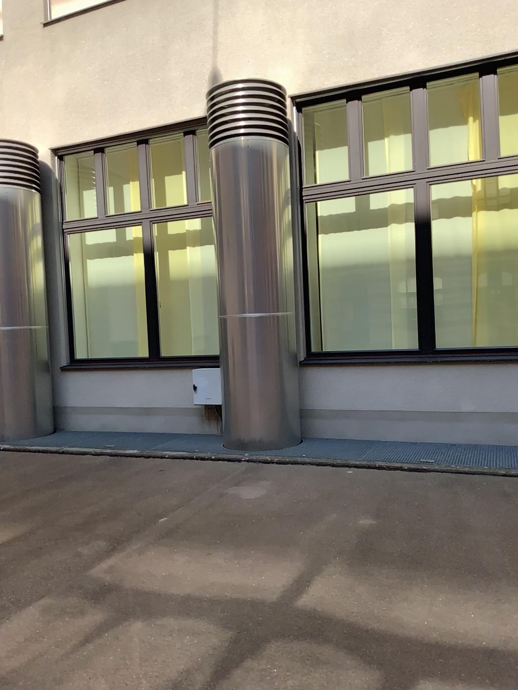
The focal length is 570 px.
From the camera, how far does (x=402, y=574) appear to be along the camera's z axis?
2906mm

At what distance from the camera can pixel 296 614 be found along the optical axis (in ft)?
8.45

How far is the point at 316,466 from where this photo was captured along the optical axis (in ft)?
16.1

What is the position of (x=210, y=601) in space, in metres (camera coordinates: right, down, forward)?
(-0.24, 1.23, 2.74)

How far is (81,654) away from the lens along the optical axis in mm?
2354

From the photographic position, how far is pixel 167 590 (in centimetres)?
287

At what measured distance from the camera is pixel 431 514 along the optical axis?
3662 millimetres

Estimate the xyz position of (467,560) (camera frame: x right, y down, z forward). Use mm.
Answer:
(1087, 1146, 3021)

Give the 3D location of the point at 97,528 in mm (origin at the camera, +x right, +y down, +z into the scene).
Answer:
(-1066, 1214, 3758)

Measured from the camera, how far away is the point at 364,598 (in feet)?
8.81

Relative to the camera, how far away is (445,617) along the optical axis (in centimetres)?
250

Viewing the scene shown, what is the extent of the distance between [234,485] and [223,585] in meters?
1.63

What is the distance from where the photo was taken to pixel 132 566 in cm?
316

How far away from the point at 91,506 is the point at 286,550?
1.65m
